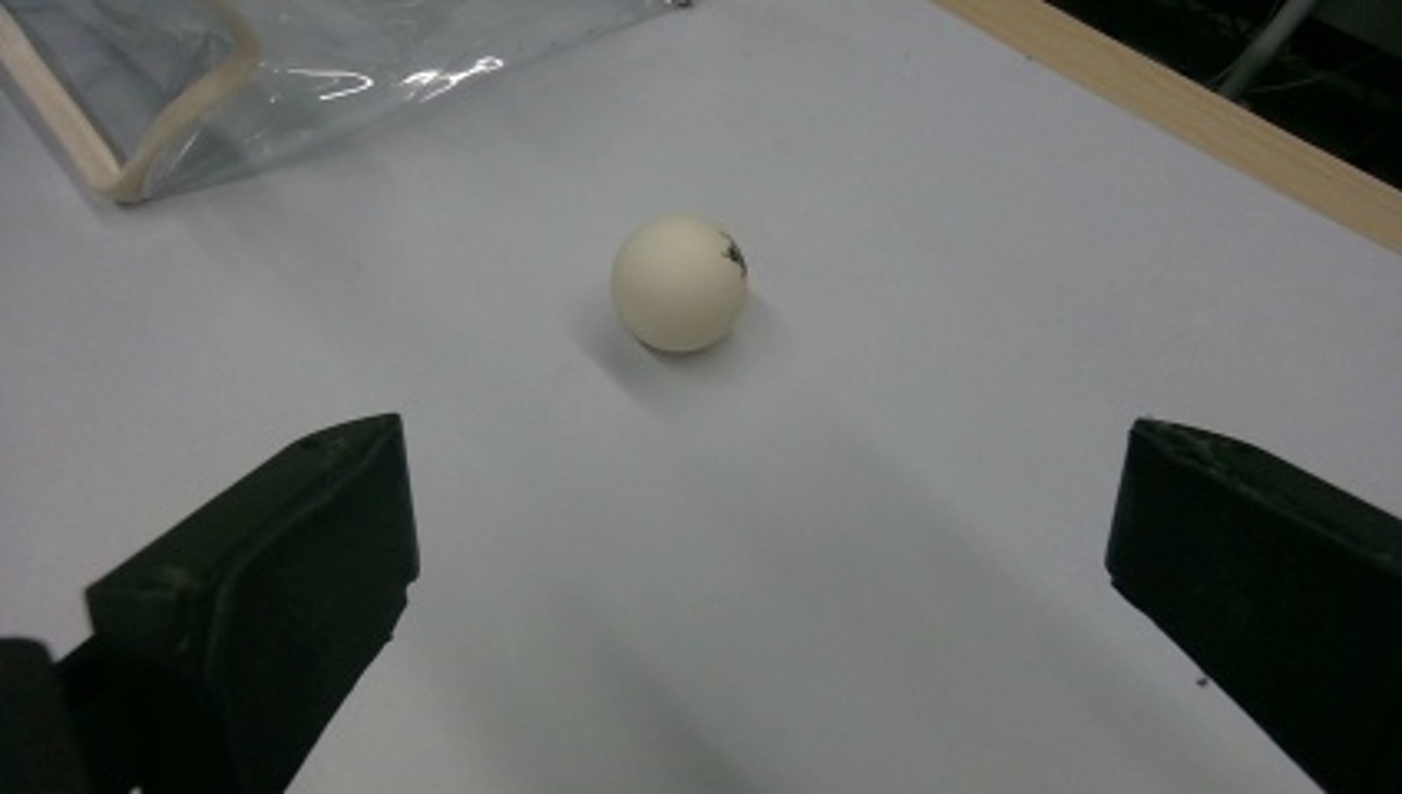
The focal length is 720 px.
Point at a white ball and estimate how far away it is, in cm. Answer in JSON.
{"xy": [679, 263], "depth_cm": 19.6}
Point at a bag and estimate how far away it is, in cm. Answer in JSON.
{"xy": [143, 84], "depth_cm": 26.5}
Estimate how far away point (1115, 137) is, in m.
0.301
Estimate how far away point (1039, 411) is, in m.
0.220
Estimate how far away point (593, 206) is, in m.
0.253
